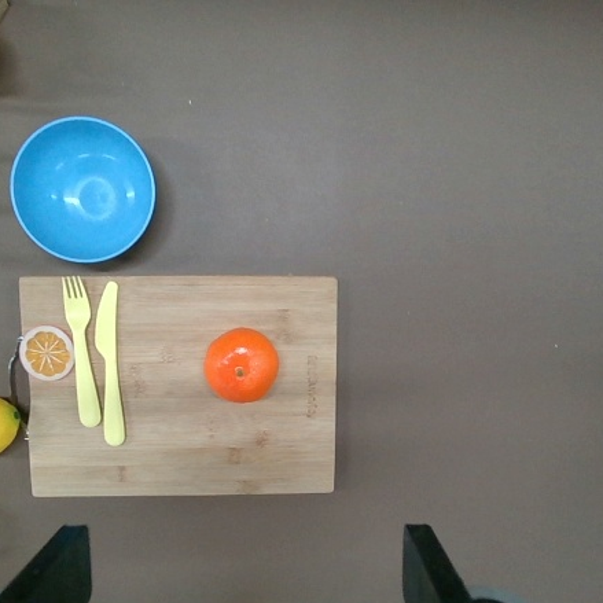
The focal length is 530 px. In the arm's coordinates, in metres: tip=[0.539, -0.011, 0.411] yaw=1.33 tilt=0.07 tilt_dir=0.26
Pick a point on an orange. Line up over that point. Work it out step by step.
Orange: pixel (242, 363)
Where the gripper would land: (258, 343)
Offset right in the picture ≈ -0.015 m
Offset up in the picture ≈ -0.017 m
Picture right, in the arm's axes = (cos(yaw), sin(yaw)) = (cos(1.33), sin(1.33)) = (0.238, 0.971)
Picture up, in the arm's axes = (-sin(yaw), cos(yaw)) = (-0.971, 0.238)
Move = offset right * picture right + offset up * picture up = -0.015 * (0.238, 0.971) + (-0.017) * (-0.971, 0.238) = (0.013, -0.019) m
New position = tip + move = (0.539, -0.011) + (0.013, -0.019) = (0.552, -0.030) m
Length of the move = sqrt(0.013^2 + (-0.019)^2) = 0.023 m
Lined up before moving (within 0.02 m)? 0.023 >= 0.02, so no
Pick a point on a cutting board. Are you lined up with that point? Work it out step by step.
Cutting board: pixel (192, 442)
Where the gripper would land: (258, 343)
Offset right in the picture ≈ -0.074 m
Offset up in the picture ≈ -0.115 m
Picture right, in the arm's axes = (cos(yaw), sin(yaw)) = (cos(1.33), sin(1.33)) = (0.238, 0.971)
Picture up, in the arm's axes = (-sin(yaw), cos(yaw)) = (-0.971, 0.238)
Move = offset right * picture right + offset up * picture up = -0.074 * (0.238, 0.971) + (-0.115) * (-0.971, 0.238) = (0.094, -0.099) m
New position = tip + move = (0.539, -0.011) + (0.094, -0.099) = (0.633, -0.110) m
Length of the move = sqrt(0.094^2 + (-0.099)^2) = 0.137 m
Lined up (within 0.02 m)? 0.137 >= 0.02, so no
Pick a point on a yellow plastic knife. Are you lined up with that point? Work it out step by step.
Yellow plastic knife: pixel (105, 330)
Where the gripper would land: (258, 343)
Offset right in the picture ≈ -0.159 m
Offset up in the picture ≈ 0.011 m
Picture right, in the arm's axes = (cos(yaw), sin(yaw)) = (cos(1.33), sin(1.33)) = (0.238, 0.971)
Picture up, in the arm's axes = (-sin(yaw), cos(yaw)) = (-0.971, 0.238)
Move = offset right * picture right + offset up * picture up = -0.159 * (0.238, 0.971) + 0.011 * (-0.971, 0.238) = (-0.049, -0.152) m
New position = tip + move = (0.539, -0.011) + (-0.049, -0.152) = (0.490, -0.163) m
Length of the move = sqrt((-0.049)^2 + (-0.152)^2) = 0.160 m
Lined up (within 0.02 m)? 0.160 >= 0.02, so no
